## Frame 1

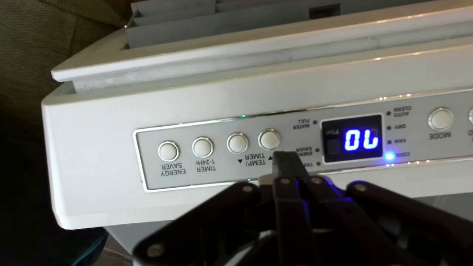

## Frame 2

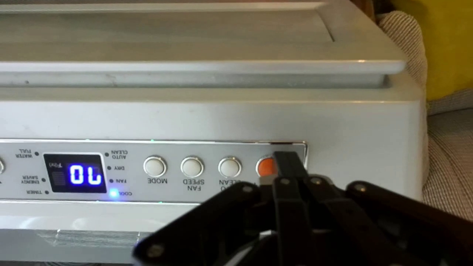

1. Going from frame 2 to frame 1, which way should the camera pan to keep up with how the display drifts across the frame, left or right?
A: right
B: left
A
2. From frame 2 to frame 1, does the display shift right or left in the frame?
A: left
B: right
B
